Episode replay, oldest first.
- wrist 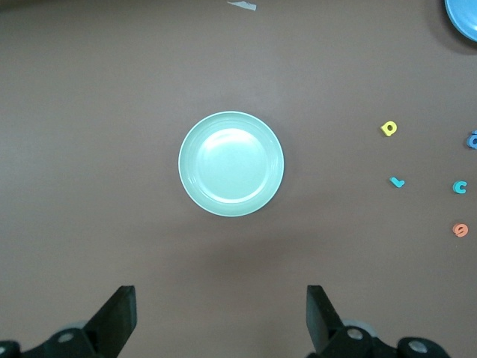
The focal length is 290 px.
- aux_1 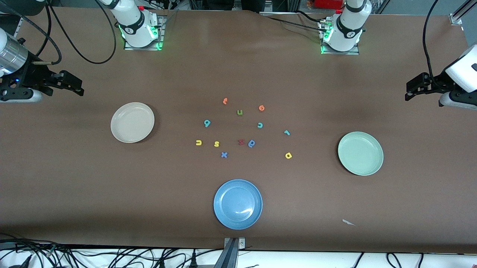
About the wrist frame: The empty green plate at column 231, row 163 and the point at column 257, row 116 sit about 10.3 centimeters from each other.
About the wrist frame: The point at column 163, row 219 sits 58.1 centimeters from the camera.
